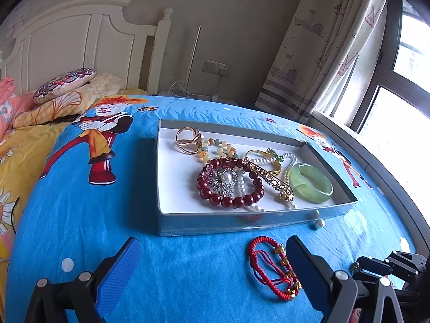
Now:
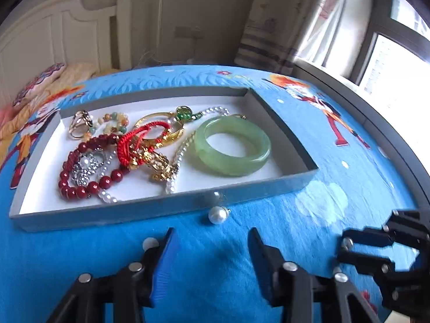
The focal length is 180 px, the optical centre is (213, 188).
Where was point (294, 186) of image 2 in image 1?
[345, 210]
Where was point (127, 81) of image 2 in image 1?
[197, 110]
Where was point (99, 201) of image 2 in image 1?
[246, 210]
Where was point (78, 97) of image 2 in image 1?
[149, 110]
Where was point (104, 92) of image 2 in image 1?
[179, 114]
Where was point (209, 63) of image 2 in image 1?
[230, 102]
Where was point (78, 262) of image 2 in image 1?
[245, 260]
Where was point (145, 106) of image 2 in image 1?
[240, 141]
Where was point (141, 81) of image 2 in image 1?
[211, 114]
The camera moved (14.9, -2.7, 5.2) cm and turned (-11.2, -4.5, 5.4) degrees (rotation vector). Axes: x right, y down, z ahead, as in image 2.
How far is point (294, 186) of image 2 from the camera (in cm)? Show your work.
In image 1: (345, 210)
Lens distortion: too large to triangulate
Depth by eye ≈ 15.3 cm
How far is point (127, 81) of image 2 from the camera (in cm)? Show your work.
In image 1: (197, 110)
Lens distortion: too large to triangulate
Depth by eye ≈ 28.9 cm
